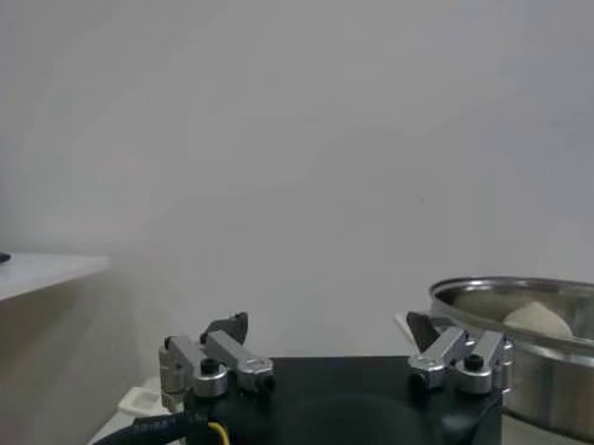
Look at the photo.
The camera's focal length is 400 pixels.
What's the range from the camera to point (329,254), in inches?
26.6

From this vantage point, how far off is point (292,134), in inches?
26.2

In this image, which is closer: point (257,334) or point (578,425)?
point (578,425)

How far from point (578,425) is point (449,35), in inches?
22.8

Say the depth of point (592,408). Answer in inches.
10.7

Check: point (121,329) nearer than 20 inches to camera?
nope

